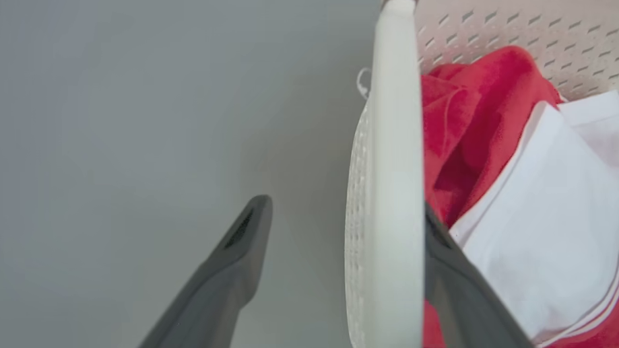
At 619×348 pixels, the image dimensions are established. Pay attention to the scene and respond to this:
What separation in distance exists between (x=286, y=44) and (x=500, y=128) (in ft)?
0.500

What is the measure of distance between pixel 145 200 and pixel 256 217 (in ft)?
0.460

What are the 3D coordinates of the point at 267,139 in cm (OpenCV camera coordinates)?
(-2.7, -2.3, 22.0)

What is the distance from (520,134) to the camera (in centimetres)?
13.6

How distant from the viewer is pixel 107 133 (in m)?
0.209

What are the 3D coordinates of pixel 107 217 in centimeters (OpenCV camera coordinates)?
(-12.1, 2.6, 20.0)

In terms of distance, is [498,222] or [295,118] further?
[295,118]

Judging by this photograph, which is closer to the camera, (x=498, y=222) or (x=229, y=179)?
(x=498, y=222)

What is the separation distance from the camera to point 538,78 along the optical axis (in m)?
0.142

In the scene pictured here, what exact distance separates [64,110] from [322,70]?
16.5 centimetres

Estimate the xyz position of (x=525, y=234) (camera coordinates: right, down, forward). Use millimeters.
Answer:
(96, 27, 140)

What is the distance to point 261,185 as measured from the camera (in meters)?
0.214

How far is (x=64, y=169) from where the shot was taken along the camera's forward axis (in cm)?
20.2

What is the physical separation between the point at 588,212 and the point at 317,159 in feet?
0.491

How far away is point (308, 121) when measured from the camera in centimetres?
22.3

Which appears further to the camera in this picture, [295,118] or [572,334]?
[295,118]

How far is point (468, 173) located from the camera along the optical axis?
5.62 inches

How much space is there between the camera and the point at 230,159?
21.6cm

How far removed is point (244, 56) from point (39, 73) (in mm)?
127

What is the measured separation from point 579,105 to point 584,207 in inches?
2.20

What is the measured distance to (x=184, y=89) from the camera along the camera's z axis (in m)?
0.219
